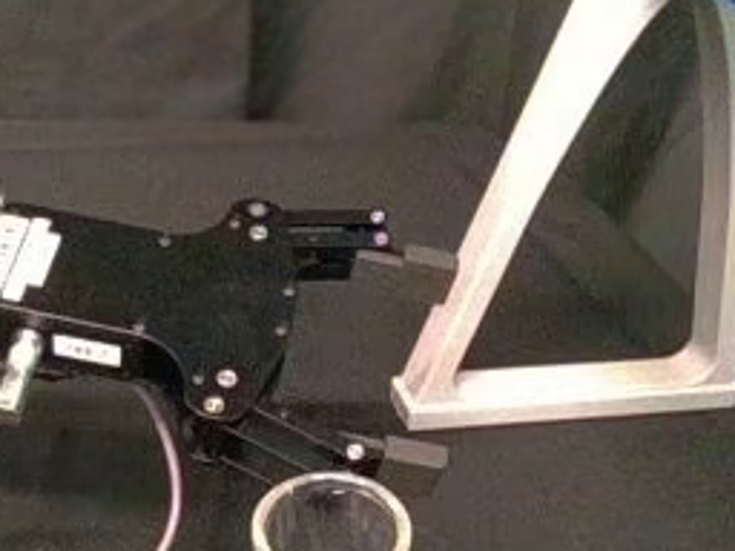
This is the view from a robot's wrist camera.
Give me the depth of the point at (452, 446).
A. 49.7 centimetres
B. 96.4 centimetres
A
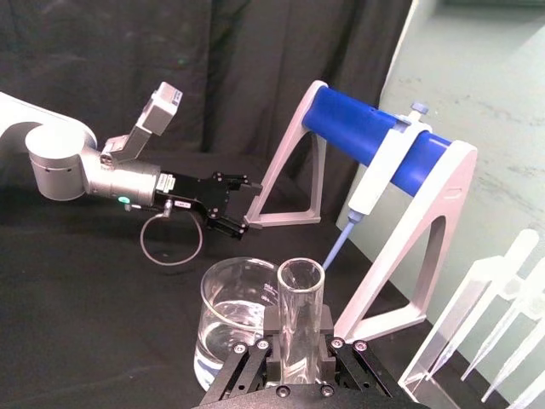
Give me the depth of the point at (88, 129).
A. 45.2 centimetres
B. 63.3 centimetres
A
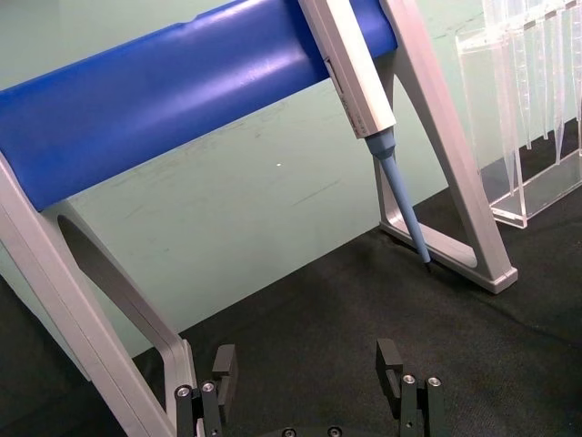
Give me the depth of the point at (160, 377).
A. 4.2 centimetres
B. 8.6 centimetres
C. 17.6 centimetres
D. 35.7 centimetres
D
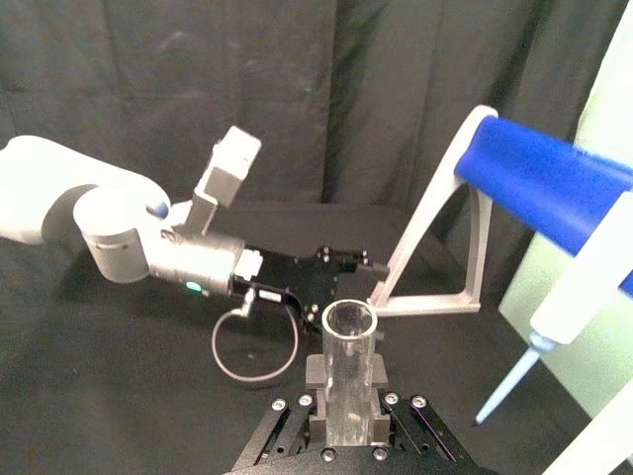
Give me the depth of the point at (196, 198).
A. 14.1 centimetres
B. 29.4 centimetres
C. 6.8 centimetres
B
